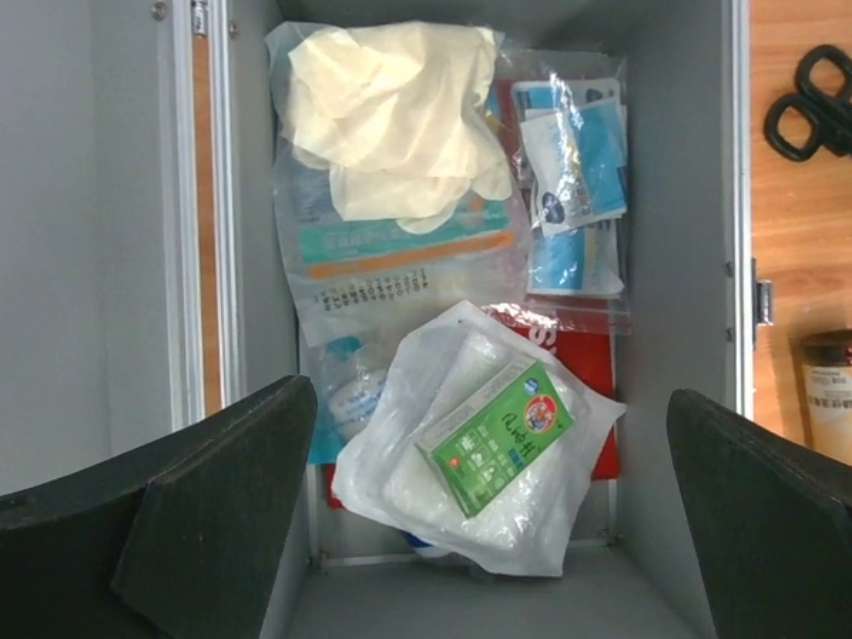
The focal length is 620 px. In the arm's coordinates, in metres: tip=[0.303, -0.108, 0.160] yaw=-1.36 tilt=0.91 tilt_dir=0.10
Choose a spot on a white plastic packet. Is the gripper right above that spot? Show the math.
White plastic packet: at (456, 351)
Where the gripper would land: (455, 374)
Offset right in the picture ~ 0.001 m
Offset up in the picture ~ 0.009 m
Picture right, in the arm's axes = (cos(yaw), sin(yaw)) = (cos(-1.36), sin(-1.36)) = (0.209, -0.978)
Picture up, in the arm's axes = (-sin(yaw), cos(yaw)) = (0.978, 0.209)
Move = offset right * picture right + offset up * picture up = 0.001 * (0.209, -0.978) + 0.009 * (0.978, 0.209) = (0.009, 0.001) m
Goal = tip + move = (0.303, -0.108) + (0.009, 0.001) = (0.312, -0.107) m
Distance to move = sqrt(0.009**2 + 0.001**2) = 0.009 m
Lined up (within 0.02 m)? 0.009 < 0.02, so yes
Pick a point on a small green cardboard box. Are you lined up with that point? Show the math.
Small green cardboard box: at (507, 422)
Where the gripper would land: (455, 374)
Offset right in the picture ~ 0.019 m
Offset up in the picture ~ -0.016 m
Picture right, in the arm's axes = (cos(yaw), sin(yaw)) = (cos(-1.36), sin(-1.36)) = (0.209, -0.978)
Picture up, in the arm's axes = (-sin(yaw), cos(yaw)) = (0.978, 0.209)
Move = offset right * picture right + offset up * picture up = 0.019 * (0.209, -0.978) + (-0.016) * (0.978, 0.209) = (-0.012, -0.022) m
Goal = tip + move = (0.303, -0.108) + (-0.012, -0.022) = (0.291, -0.130) m
Distance to move = sqrt((-0.012)**2 + (-0.022)**2) = 0.025 m
Lined up (within 0.02 m)? 0.025 >= 0.02, so no
